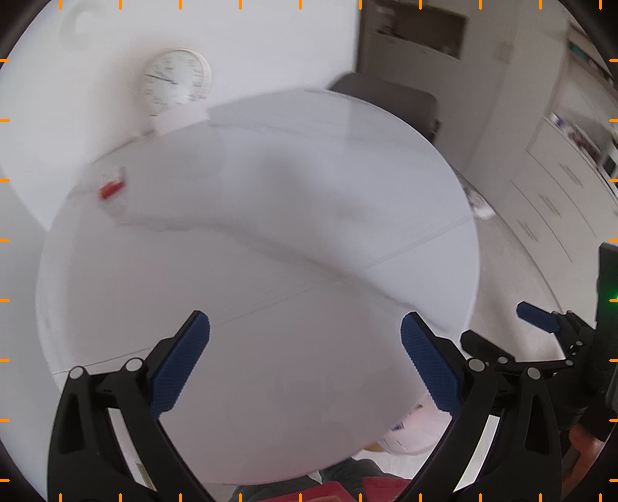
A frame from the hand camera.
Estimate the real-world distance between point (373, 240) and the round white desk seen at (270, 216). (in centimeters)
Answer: 18.6 cm.
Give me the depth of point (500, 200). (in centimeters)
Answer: 134.1 cm.
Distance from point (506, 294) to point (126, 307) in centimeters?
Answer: 175.7 cm.
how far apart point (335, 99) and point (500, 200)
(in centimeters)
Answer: 152.6 cm.
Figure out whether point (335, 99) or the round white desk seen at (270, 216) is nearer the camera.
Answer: The round white desk seen at (270, 216).
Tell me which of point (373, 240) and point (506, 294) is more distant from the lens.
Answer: Point (506, 294).
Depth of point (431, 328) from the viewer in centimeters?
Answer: 30.8 cm.
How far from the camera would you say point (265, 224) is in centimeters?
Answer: 41.4 cm.
